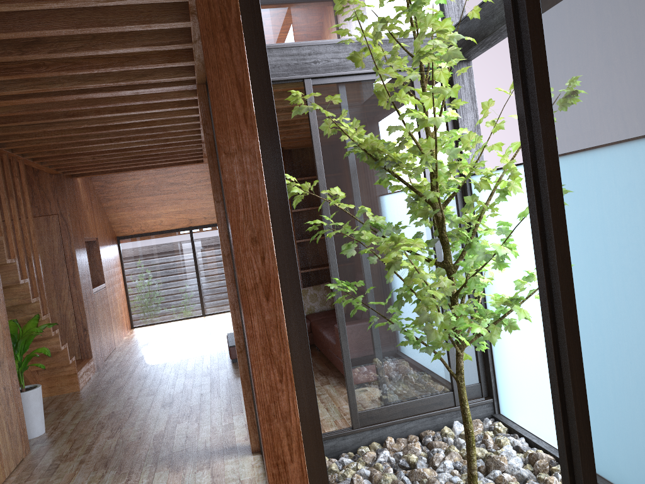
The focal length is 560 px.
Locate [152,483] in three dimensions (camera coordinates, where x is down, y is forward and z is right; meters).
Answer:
(1.39, 3.25, -1.04)

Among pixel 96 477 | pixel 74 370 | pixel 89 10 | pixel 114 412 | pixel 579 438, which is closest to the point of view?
pixel 579 438

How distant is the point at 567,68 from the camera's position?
160 centimetres

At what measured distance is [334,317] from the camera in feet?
19.7

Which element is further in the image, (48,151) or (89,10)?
(48,151)

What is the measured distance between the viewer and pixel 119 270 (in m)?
9.05

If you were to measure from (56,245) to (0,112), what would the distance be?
3.19m

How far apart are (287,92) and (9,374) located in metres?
2.80

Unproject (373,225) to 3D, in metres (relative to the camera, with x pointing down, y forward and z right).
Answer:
(-0.10, 2.80, 0.21)

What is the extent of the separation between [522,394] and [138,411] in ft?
10.2

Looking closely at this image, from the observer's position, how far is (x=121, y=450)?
152 inches

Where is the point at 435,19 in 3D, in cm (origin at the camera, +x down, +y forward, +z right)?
(-80, 198, 37)

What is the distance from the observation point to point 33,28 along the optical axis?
7.36 feet

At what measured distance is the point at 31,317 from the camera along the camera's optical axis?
4807mm

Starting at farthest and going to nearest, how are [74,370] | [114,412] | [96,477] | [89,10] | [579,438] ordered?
[74,370], [114,412], [96,477], [89,10], [579,438]

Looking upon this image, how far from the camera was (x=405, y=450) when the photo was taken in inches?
136

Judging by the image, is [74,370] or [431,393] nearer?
[431,393]

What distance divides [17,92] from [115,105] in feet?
2.15

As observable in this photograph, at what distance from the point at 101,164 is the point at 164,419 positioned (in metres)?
3.12

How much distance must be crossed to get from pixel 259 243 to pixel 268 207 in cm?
9

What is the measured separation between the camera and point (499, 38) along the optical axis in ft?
10.8

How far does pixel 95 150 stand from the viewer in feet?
16.9

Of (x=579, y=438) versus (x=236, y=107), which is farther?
(x=579, y=438)
